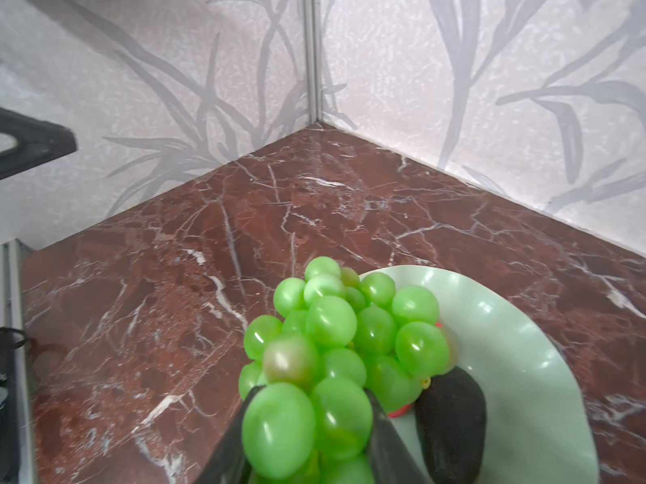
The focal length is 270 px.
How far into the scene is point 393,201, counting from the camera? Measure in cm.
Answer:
51.3 centimeters
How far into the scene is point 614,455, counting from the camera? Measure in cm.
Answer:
25.9 centimeters
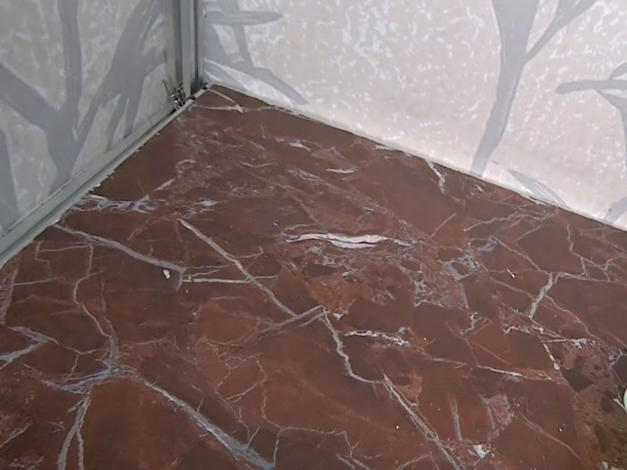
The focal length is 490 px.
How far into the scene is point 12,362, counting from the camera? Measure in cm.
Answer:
37.5 centimeters
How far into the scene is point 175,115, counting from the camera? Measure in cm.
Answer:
60.5 centimeters
